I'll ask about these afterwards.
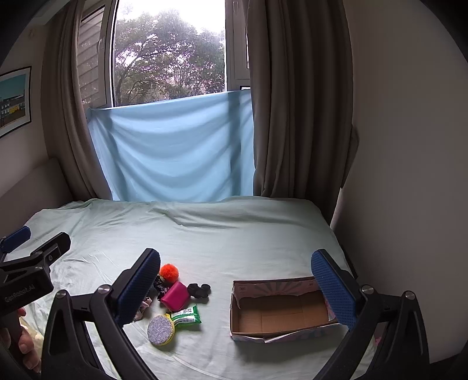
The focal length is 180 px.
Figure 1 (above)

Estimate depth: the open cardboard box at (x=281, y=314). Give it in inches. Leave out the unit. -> 18.2
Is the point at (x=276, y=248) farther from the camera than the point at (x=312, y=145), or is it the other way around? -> point at (x=312, y=145)
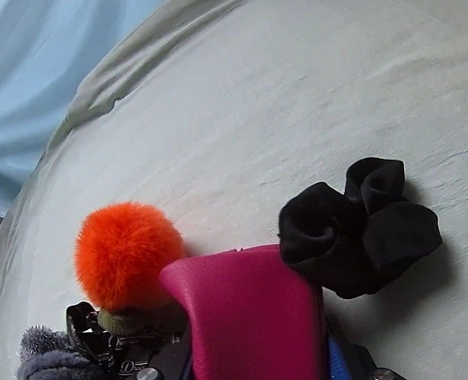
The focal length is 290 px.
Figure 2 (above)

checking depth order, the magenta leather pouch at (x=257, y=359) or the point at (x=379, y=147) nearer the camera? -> magenta leather pouch at (x=257, y=359)
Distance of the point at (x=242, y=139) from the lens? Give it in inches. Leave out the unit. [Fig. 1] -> 42.2
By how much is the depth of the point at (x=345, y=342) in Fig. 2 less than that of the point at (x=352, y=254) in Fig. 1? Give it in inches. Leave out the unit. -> 27.4
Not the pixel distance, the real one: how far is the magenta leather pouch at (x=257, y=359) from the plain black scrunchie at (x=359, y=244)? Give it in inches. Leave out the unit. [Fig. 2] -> 2.3
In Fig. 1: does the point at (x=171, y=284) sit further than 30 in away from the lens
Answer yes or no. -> no
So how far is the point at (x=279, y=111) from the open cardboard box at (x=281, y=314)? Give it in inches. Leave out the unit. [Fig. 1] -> 32.6
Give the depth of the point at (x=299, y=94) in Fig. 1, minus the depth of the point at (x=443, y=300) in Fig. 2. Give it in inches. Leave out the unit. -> 26.1
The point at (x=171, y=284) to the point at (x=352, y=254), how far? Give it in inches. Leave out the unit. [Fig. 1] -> 34.7
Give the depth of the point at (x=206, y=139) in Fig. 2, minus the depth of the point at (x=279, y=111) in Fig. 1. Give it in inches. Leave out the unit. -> -20.3
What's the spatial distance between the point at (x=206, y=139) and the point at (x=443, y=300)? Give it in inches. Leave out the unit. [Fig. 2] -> 8.1
